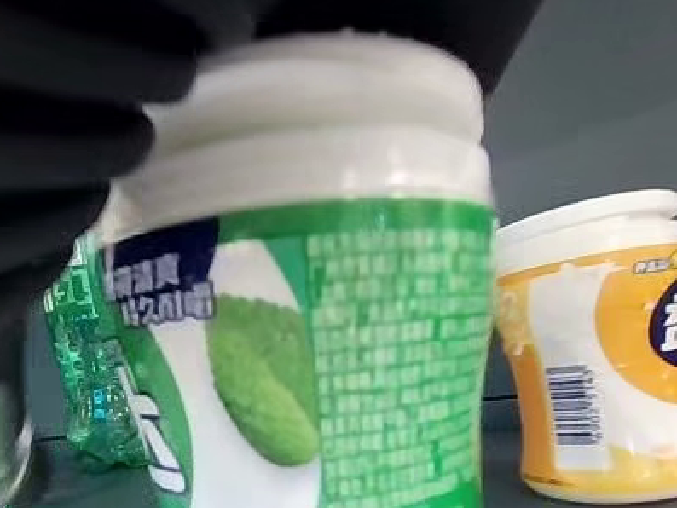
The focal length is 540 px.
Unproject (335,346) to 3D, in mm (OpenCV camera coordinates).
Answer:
(0, 8, 49)

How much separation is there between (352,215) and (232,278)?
1.2 cm

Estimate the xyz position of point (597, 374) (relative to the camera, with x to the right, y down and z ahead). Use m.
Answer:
(0.084, 0.040, 0.183)

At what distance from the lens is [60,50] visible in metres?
0.042

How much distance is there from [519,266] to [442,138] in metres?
0.151

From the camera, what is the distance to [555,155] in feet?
1.063

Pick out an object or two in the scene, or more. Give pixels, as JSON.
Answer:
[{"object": "green gum bottle", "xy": [323, 469]}, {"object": "orange gum bottle", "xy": [604, 355]}]

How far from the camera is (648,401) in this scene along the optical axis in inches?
7.06

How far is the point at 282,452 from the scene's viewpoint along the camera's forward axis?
0.157ft

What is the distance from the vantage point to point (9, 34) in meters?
0.040

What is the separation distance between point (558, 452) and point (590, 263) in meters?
0.064

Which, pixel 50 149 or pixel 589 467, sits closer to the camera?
pixel 50 149

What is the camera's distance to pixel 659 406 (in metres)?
0.179

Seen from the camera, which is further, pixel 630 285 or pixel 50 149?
pixel 630 285

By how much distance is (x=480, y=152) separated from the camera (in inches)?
2.58

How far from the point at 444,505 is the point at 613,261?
156 mm

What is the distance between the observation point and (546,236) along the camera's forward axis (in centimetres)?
19.6
